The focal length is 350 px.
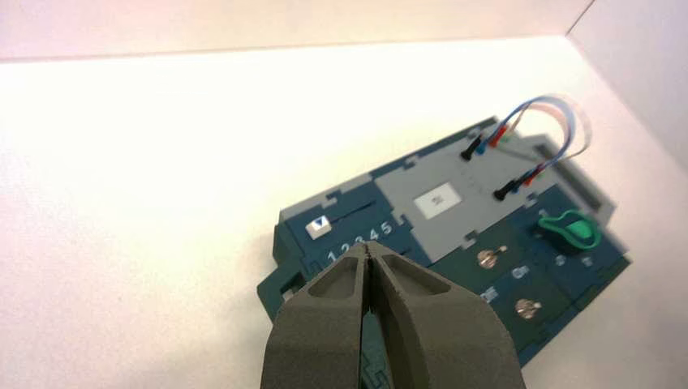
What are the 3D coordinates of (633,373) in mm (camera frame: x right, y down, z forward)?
(329, 200, 395)

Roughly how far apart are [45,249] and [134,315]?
0.115m

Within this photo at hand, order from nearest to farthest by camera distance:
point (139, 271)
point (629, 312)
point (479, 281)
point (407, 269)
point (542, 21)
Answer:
point (407, 269)
point (479, 281)
point (139, 271)
point (629, 312)
point (542, 21)

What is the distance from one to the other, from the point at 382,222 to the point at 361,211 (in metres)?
0.023

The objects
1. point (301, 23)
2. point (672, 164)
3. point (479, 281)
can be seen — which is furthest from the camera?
point (672, 164)

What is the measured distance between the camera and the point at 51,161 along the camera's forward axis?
1.282 feet

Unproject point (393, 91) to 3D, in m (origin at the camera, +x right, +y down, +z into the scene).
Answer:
(0.079, -0.166, 0.553)

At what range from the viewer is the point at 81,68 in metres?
0.457

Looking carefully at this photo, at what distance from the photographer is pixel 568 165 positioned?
0.423m

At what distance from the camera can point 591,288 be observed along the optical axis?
0.344 metres

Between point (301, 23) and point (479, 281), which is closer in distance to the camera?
point (479, 281)

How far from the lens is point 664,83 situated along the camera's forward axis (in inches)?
23.82

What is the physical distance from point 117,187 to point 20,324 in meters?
0.152

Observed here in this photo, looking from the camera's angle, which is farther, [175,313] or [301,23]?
[301,23]

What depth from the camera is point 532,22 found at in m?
0.684

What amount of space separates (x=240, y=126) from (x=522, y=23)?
582 millimetres

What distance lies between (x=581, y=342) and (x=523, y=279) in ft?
0.501

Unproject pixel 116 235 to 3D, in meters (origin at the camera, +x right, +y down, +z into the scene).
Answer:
(-0.238, 0.040, 0.366)

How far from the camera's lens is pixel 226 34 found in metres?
0.499

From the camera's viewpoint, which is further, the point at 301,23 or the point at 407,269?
the point at 301,23

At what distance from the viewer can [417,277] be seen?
0.099 m

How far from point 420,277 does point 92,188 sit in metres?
0.416

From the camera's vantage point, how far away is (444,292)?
0.089m
